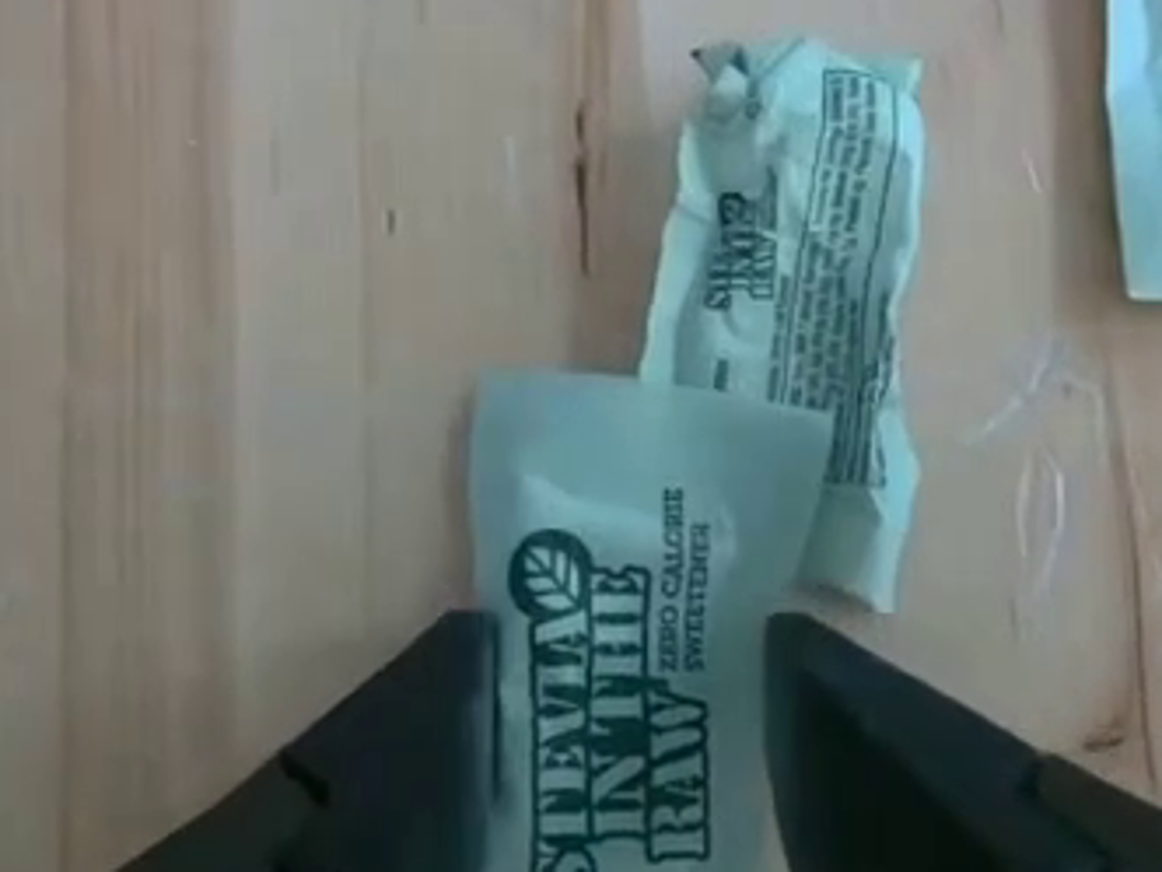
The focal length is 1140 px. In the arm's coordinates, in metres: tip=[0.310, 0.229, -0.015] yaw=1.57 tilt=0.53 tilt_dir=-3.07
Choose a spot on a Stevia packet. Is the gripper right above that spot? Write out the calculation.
Stevia packet: pixel (624, 716)
Going straight down, the gripper lands at: (653, 676)
Offset right in the image ≈ -0.003 m
Offset up in the image ≈ -0.004 m
Image right, in the arm's axes = (cos(yaw), sin(yaw)) = (cos(1.57), sin(1.57)) = (0.001, 1.000)
Image up, in the arm's axes = (-sin(yaw), cos(yaw)) = (-1.000, 0.001)
Move = offset right * image right + offset up * image up = -0.003 * (0.001, 1.000) + (-0.004) * (-1.000, 0.001) = (0.004, -0.003) m
Goal = tip + move = (0.310, 0.229) + (0.004, -0.003) = (0.314, 0.226) m
Length of the move = sqrt(0.004^2 + (-0.003)^2) = 0.005 m
Lined up (within 0.02 m)? 0.005 < 0.02, so yes
